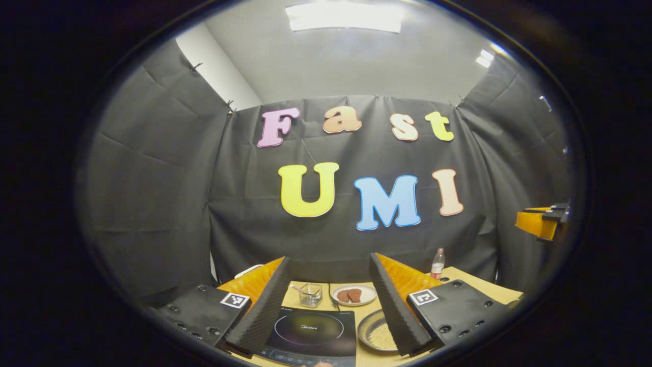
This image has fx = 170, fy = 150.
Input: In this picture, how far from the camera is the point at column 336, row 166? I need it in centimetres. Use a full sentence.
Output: The point at column 336, row 166 appears at a camera distance of 96.4 cm.
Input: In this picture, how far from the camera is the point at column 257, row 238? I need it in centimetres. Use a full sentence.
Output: The point at column 257, row 238 appears at a camera distance of 88.4 cm.
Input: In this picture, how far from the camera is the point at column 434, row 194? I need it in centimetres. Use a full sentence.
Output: The point at column 434, row 194 appears at a camera distance of 84.8 cm.
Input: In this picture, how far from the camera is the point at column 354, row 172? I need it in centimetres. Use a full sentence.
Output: The point at column 354, row 172 appears at a camera distance of 95.4 cm.
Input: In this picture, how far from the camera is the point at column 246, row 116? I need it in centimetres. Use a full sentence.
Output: The point at column 246, row 116 appears at a camera distance of 118.3 cm.
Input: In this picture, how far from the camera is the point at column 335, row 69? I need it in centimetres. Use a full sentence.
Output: The point at column 335, row 69 appears at a camera distance of 199.7 cm.
